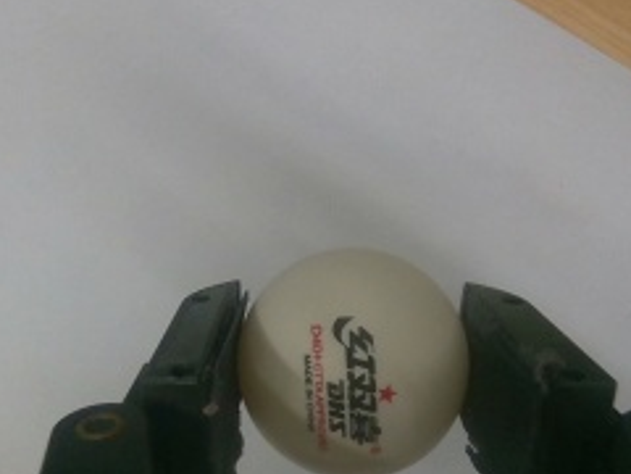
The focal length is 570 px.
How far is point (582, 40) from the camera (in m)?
0.27
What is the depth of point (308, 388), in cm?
8.3
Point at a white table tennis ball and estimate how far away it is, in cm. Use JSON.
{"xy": [369, 319], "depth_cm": 7.7}
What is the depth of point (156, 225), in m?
0.22
